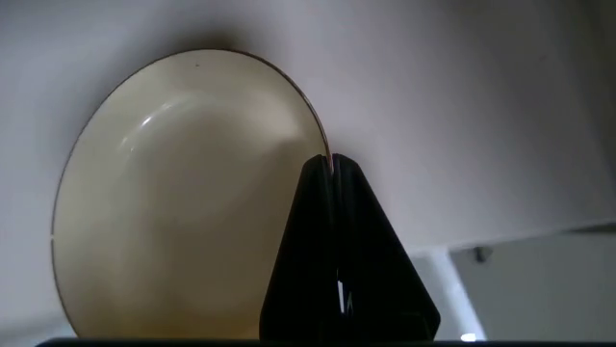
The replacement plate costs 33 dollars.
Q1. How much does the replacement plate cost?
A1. 33 dollars

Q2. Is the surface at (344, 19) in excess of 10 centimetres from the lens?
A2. Yes.

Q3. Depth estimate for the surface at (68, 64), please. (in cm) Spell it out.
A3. Twenty-three centimetres.

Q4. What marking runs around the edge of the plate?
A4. A thin, dark brownish line runs around its rim.

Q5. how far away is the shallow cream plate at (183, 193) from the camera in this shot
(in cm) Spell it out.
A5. Twenty centimetres.

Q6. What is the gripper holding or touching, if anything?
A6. The tips of its black fingers are at the rim of the plate and seem to be gripping or touching it.

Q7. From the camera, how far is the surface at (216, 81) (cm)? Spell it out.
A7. Nineteen centimetres.

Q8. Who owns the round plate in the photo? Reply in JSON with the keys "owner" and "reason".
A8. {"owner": null, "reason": "The photo doesn't show who owns the plate, so I can't tell."}

